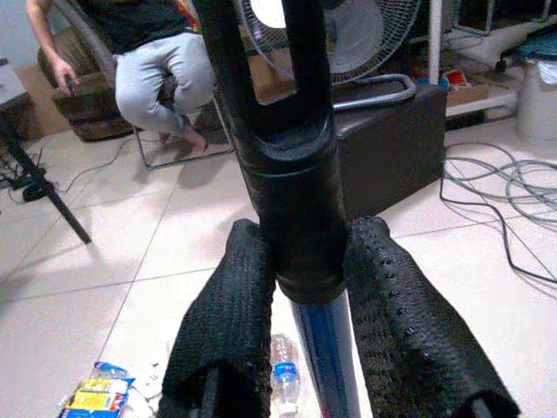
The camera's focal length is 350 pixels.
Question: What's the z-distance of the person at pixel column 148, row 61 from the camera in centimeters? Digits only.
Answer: 136.9

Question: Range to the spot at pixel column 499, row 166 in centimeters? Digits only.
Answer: 107.7

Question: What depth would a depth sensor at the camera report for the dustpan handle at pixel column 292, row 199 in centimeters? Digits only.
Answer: 8.0

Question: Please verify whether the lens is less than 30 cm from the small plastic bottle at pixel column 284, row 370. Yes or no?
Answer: no

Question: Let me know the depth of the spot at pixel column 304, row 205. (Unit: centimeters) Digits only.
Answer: 8.1

